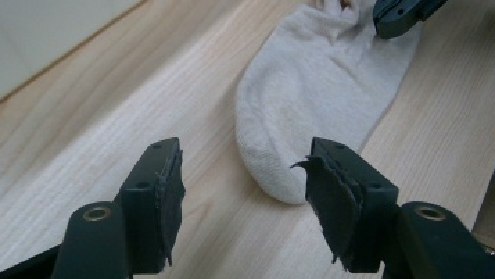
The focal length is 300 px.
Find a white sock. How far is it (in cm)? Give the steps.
Pixel: (325, 71)
Edge pixels: (259, 52), (371, 129)
Size in the image = sqrt((371 - 259)**2 + (129 - 52)**2) = 136 px
Actual size ~ 8.4 cm
Depth = focal length * actual size / size in the image = 300 * 8.4 / 136 = 18.5 cm
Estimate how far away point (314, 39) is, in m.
0.203
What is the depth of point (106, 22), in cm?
17.5
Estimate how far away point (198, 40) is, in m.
0.189
